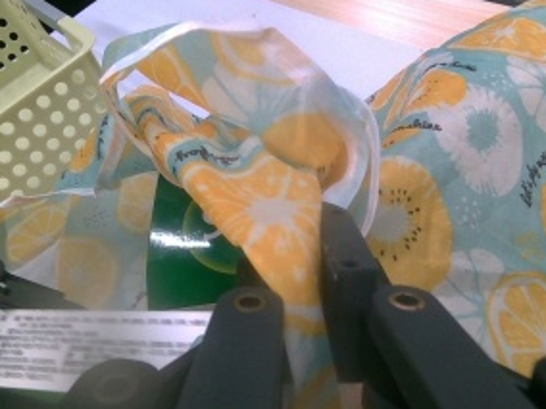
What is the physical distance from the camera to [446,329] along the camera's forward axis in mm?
64

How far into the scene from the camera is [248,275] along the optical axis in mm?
91

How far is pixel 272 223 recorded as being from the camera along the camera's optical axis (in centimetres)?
9.8

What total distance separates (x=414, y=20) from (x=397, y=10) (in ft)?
0.09

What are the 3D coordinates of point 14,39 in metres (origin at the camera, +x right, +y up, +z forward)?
(-0.268, 0.171, 0.426)

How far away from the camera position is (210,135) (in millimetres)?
142

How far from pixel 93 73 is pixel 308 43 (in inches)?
6.90

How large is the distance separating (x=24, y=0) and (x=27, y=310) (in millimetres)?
320

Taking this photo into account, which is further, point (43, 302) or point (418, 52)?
point (418, 52)

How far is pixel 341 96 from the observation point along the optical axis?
13.5 centimetres

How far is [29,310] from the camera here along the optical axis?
0.494 feet

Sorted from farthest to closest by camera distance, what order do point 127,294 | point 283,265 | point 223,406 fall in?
point 127,294 > point 283,265 > point 223,406

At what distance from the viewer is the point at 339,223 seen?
9.9cm

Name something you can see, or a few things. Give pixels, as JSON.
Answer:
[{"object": "fruit-print bag", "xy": [512, 173]}]

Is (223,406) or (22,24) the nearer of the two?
(223,406)

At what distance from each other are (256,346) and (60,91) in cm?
28.5

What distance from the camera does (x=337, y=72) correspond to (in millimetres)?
328

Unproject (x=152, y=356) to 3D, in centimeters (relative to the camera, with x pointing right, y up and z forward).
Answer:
(-3.5, -4.5, 12.1)
